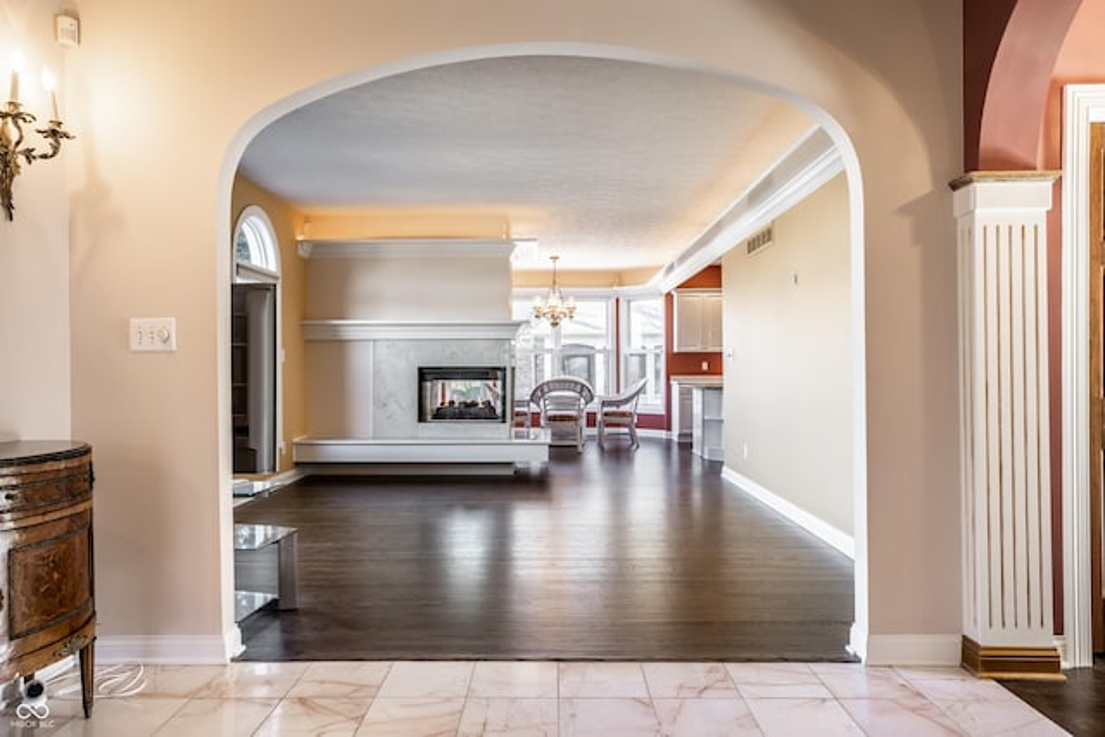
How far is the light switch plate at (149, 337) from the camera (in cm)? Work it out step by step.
Opposite edges: (128, 334), (176, 335)
True span ≈ 18.0 cm
Span in pixels = √((176 − 128)² + (335 − 334)²) = 48 px
Focal length ≈ 700 px
Depth = focal length × true span / span in pixels = 700 × 18.0 / 48 = 262.5 cm
